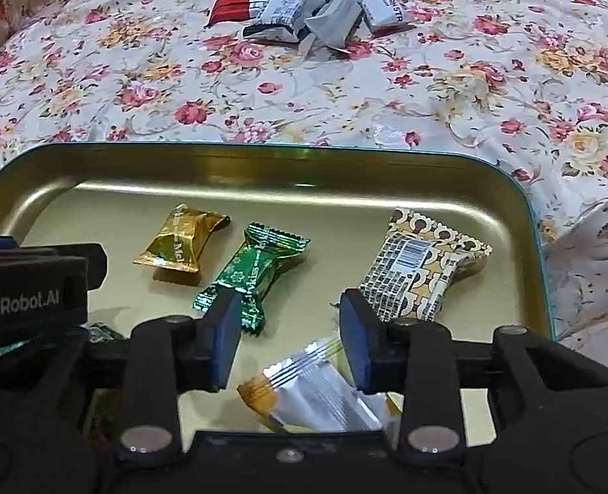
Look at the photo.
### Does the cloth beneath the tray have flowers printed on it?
Yes, it does.

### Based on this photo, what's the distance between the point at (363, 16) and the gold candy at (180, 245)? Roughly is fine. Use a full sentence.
The distance of the point at (363, 16) from the gold candy at (180, 245) is about 23 cm.

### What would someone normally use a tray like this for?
A tray like this is normally used for holding, serving or carrying small items.

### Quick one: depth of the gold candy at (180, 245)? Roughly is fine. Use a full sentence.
The gold candy at (180, 245) lies at roughly 24 cm from the camera.

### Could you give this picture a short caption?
A black robotic gripper hovers over wrapped treats in a shiny metal tray.

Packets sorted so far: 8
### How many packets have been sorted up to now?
8 packets

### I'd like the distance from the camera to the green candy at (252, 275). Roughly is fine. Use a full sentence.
In camera coordinates, the green candy at (252, 275) has a depth of 22 cm.

